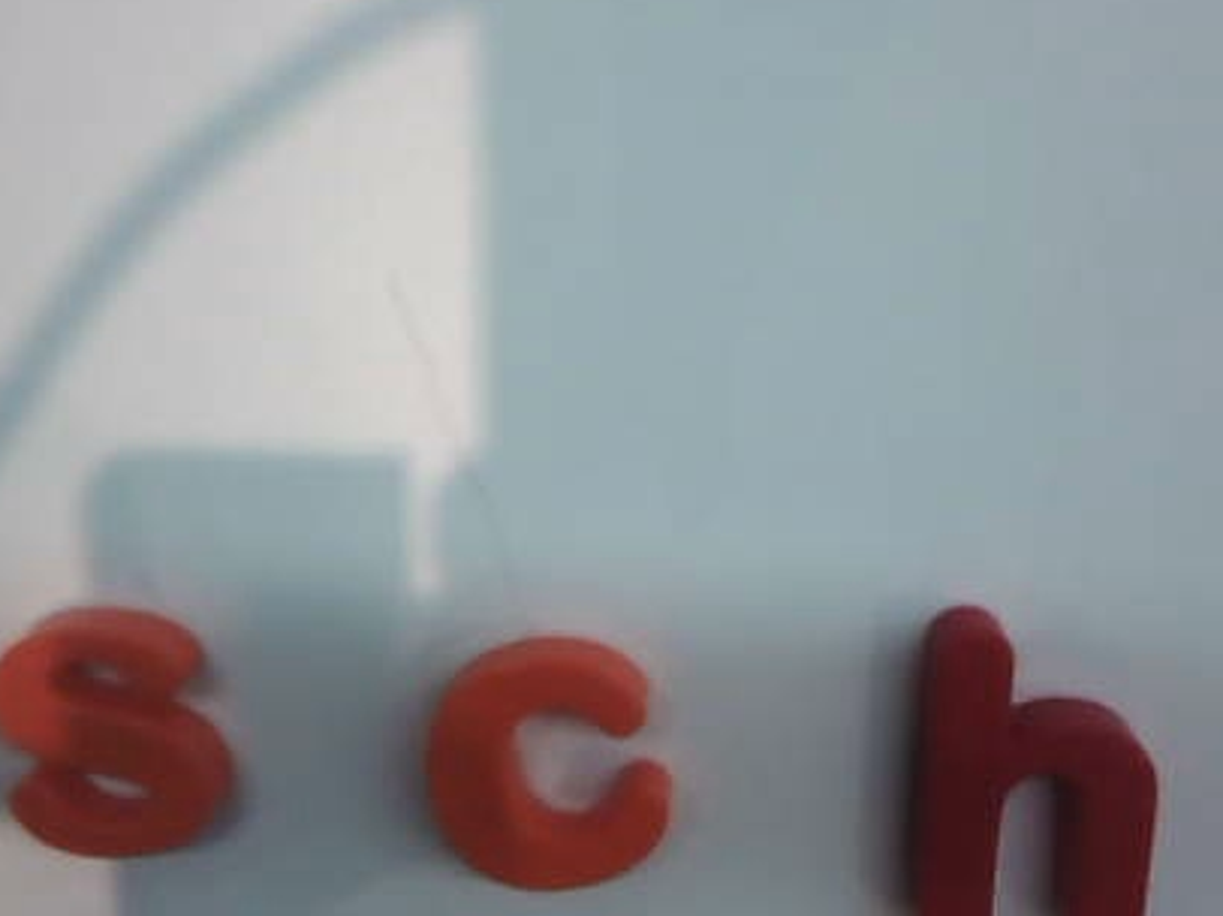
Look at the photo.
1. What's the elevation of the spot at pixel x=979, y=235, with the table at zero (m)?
0.000 meters
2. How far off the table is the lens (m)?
0.120 meters
